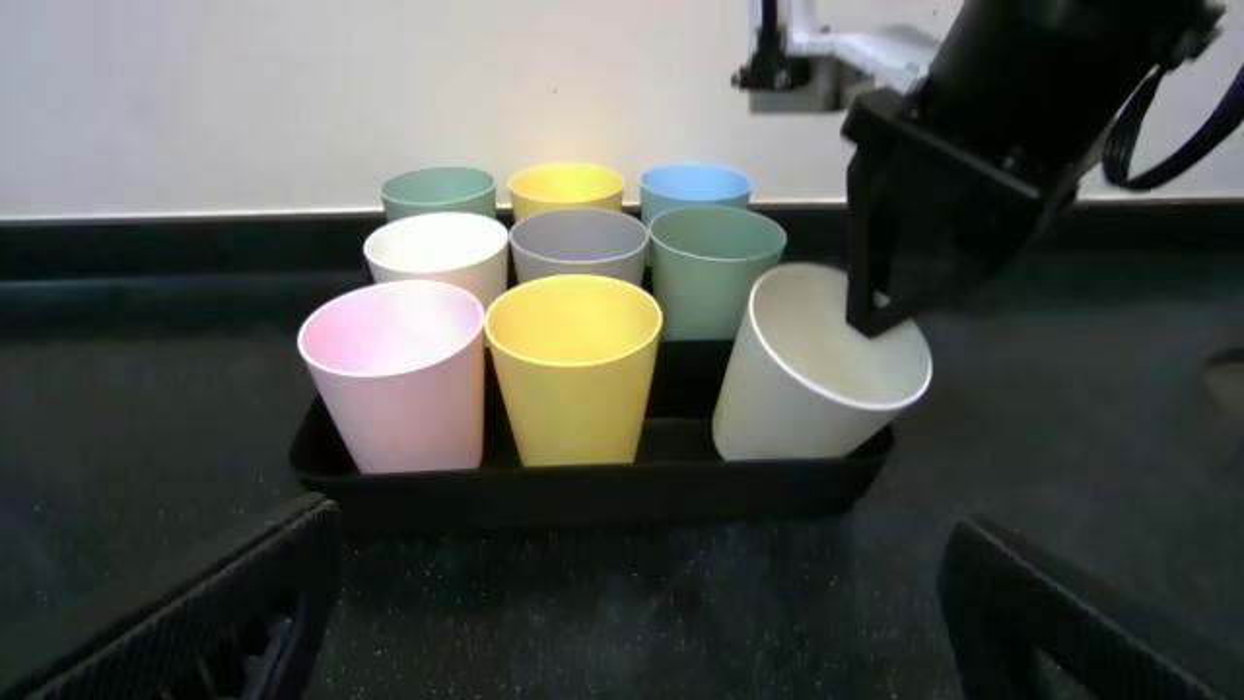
Find the true width of the yellow cup located at (572,323). Reply in plain English.
=> The breadth of the yellow cup located at (572,323) is about 0.063 meters.
how long is the yellow cup located at (572,323) actually, not in the image
Reply in plain English.
=> The physical length of the yellow cup located at (572,323) comes to roughly 0.089 meters.
Let's figure out how wide the pink cup located at (391,341) is. Reply in plain English.
=> The pink cup located at (391,341) is roughly 0.065 meters across.
camera to the pink cup located at (391,341) distance pls
Reply in plain English.
=> The z-distance from the camera to the pink cup located at (391,341) is 0.295 meters.
